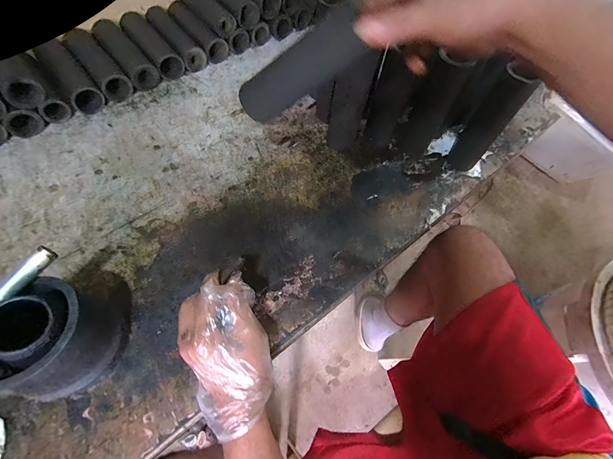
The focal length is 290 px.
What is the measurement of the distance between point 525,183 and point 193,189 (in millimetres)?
1129

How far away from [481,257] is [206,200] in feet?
1.546

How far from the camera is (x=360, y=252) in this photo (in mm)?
451

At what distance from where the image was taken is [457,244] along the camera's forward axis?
53.7cm

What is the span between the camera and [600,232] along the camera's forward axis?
991 mm

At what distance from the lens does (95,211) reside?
1.512ft

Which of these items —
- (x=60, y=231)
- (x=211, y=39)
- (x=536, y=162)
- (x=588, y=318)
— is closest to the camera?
(x=60, y=231)

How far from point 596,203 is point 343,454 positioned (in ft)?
3.830

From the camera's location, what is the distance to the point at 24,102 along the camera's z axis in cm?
48.5

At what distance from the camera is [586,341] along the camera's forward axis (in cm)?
53.2

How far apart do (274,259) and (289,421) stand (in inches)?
23.51

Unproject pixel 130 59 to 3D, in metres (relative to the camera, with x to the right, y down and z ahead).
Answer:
(-0.353, -0.342, 0.588)

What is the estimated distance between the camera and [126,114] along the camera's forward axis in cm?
56.7

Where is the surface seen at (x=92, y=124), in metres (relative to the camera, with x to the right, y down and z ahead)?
(-0.400, -0.195, 0.545)

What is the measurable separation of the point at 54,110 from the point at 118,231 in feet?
0.954

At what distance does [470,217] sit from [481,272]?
2.196ft

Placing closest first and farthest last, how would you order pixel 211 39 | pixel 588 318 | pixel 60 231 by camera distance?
pixel 60 231 → pixel 588 318 → pixel 211 39

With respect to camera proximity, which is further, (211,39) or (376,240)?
(211,39)

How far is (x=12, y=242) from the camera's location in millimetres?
426

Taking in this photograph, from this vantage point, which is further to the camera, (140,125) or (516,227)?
(516,227)

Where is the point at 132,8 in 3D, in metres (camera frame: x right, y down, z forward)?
(-0.379, -0.483, 0.638)

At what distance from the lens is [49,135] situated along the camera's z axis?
525 millimetres
